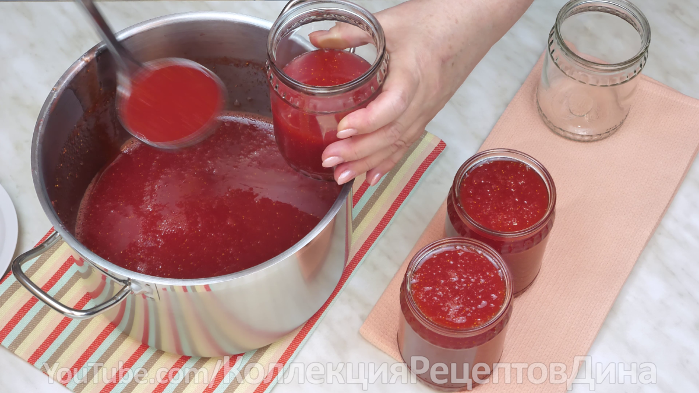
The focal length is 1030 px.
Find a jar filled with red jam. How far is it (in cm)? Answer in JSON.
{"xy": [454, 312], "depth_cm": 72.1}
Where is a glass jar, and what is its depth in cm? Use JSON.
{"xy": [451, 341], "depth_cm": 72.9}
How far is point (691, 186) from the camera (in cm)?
88.2
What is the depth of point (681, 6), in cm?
97.1
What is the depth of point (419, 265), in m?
0.74
